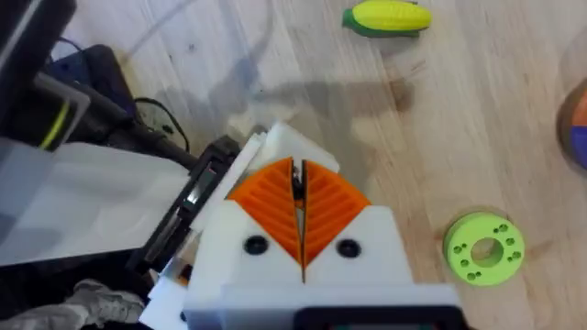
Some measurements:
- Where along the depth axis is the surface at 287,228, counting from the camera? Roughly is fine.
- 134 millimeters from the camera.
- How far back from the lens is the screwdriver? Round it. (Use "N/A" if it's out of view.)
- N/A
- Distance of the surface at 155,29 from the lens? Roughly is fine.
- Approximately 376 millimeters.
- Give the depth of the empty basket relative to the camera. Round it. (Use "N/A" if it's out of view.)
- N/A
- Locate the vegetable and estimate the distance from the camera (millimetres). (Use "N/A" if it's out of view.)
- 385,16, 340 millimeters
